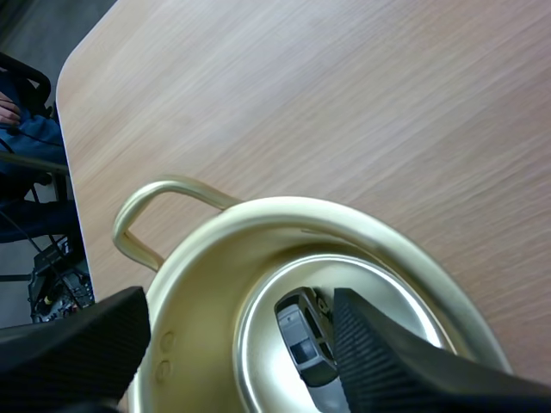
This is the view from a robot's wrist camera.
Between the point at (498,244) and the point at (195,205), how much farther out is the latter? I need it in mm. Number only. 92
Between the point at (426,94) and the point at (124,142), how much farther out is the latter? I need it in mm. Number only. 121
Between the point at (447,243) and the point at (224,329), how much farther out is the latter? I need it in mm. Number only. 26
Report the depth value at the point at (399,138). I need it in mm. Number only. 177
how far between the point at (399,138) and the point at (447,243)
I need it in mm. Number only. 60
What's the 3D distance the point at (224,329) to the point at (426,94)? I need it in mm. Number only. 168
